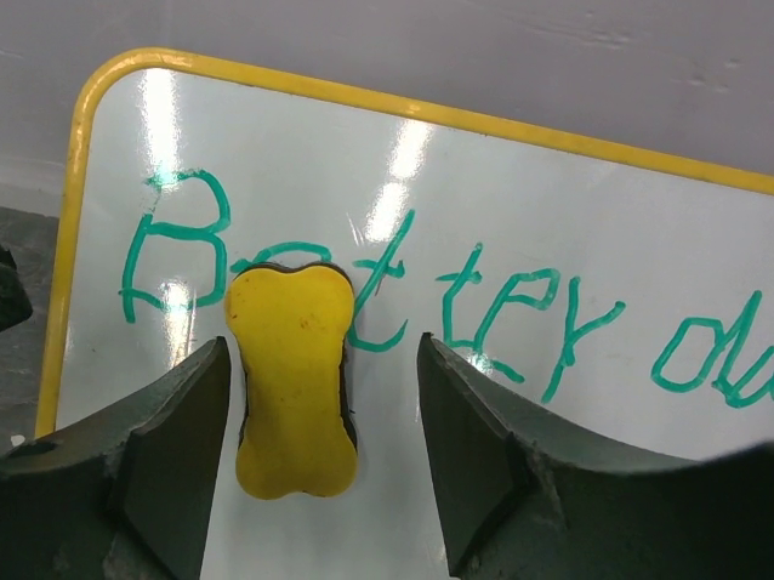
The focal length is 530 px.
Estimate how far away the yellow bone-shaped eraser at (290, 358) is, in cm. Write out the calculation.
True span: about 7.0 cm
Edge pixels: (288, 268), (293, 491)
Span in the image = sqrt((293 - 288)^2 + (491 - 268)^2) = 223 px
Distance = focal length * true span / span in the image = 530 * 7.0 / 223 = 16.6 cm
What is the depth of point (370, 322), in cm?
17.6
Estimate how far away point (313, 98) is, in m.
0.163
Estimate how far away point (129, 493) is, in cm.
7.3
